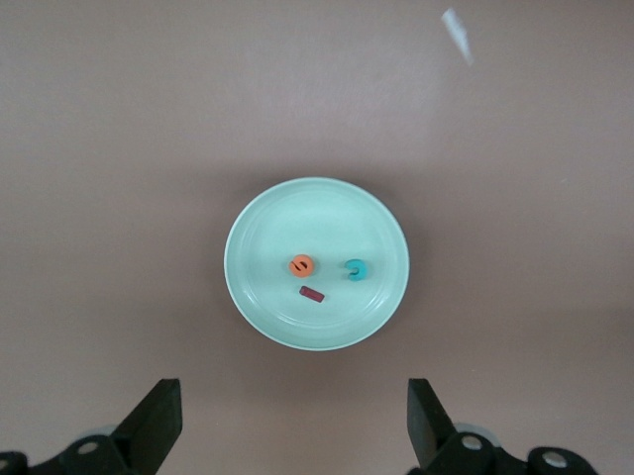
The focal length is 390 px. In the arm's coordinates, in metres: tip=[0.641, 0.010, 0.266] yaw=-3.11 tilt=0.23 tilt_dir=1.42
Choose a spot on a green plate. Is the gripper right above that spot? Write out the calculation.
Green plate: at (329, 220)
Where the gripper would land: (320, 222)
Offset right in the picture ≈ 0.010 m
Offset up in the picture ≈ 0.003 m
Picture right, in the arm's axes = (cos(yaw), sin(yaw)) = (cos(-3.11), sin(-3.11)) = (-1.000, -0.032)
Picture up, in the arm's axes = (-sin(yaw), cos(yaw)) = (0.032, -1.000)
Move = offset right · picture right + offset up · picture up = 0.010 · (-1.000, -0.032) + 0.003 · (0.032, -1.000) = (-0.010, -0.003) m
Goal = tip + move = (0.641, 0.010) + (-0.010, -0.003) = (0.631, 0.007) m
Distance to move = √((-0.010)² + (-0.003)²) = 0.010 m
Lined up (within 0.02 m)? 0.010 < 0.02, so yes
